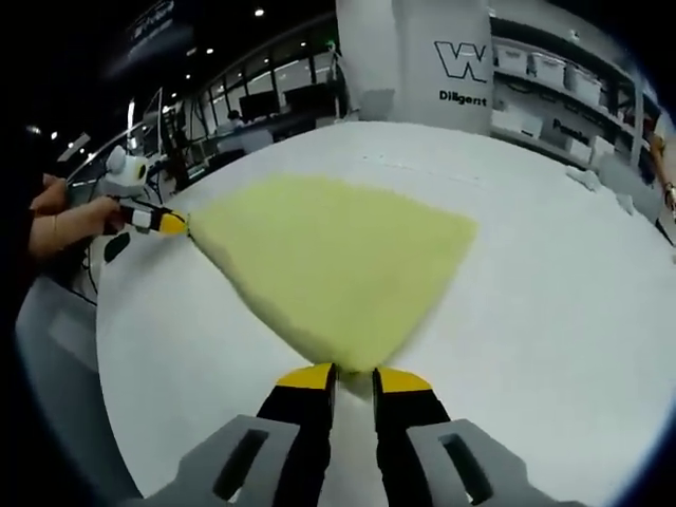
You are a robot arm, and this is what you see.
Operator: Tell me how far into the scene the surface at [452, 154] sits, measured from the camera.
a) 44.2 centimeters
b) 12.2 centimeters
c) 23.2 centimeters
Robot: a)
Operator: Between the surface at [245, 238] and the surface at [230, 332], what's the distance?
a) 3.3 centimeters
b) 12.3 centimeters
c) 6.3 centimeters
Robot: b)
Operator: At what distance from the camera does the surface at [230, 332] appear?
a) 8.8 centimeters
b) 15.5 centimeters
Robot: b)
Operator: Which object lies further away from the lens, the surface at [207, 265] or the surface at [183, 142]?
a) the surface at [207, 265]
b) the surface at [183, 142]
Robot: b)
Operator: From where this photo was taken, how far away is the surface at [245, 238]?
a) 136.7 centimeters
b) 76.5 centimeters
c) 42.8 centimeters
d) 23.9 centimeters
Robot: d)
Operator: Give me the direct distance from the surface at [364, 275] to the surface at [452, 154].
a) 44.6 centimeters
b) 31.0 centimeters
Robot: a)
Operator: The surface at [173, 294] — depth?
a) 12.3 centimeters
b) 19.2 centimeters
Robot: b)
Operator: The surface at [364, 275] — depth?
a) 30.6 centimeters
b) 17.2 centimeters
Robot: b)
